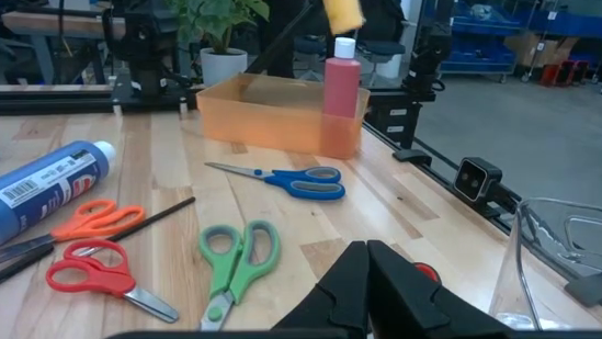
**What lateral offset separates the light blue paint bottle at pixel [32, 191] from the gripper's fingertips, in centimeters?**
29.1 cm to the left

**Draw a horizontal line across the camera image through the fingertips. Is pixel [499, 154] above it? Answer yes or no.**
Yes

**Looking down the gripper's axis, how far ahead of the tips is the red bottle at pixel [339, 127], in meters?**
About 0.417 m

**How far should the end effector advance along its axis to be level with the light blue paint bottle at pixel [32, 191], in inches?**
About 8.1 in

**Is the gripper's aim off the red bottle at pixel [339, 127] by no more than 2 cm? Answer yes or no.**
No

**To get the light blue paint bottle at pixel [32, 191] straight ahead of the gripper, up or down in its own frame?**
Down

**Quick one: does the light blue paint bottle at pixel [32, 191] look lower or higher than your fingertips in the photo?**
Higher

